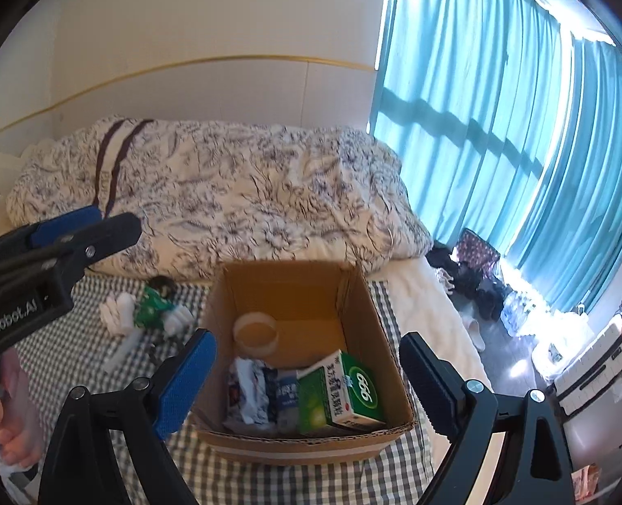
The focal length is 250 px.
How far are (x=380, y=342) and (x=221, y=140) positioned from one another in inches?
29.69

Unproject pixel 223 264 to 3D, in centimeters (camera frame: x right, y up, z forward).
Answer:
(-13.8, -1.9, 38.0)

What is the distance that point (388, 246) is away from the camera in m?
0.555

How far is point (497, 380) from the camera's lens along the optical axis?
3.295ft

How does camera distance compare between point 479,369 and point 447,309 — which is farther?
point 447,309

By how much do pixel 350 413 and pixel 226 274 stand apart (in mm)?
276

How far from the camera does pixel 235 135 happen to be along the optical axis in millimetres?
741

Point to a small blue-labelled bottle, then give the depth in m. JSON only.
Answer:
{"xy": [286, 397], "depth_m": 0.302}

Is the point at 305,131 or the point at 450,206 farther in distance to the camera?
the point at 450,206

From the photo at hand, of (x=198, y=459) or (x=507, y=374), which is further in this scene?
(x=507, y=374)

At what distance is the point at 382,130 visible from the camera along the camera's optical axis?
122.7 centimetres

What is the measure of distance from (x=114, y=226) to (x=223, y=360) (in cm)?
31.4

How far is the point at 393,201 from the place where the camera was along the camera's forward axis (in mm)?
672

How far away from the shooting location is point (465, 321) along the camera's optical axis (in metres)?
1.268

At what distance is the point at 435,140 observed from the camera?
1235mm

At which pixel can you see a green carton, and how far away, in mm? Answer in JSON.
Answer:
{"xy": [341, 393], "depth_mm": 244}

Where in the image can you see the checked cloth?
[288, 487]

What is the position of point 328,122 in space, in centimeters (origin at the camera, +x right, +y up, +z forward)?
(8.5, 64.5, 112.6)

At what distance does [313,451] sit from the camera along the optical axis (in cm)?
19.7

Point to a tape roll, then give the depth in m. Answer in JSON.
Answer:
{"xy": [256, 334], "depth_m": 0.442}

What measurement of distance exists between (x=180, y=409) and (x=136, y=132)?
3.338ft

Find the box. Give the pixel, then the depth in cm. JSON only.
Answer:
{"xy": [364, 329], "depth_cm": 36.0}

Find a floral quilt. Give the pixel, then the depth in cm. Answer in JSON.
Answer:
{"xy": [248, 201], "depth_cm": 65.3}
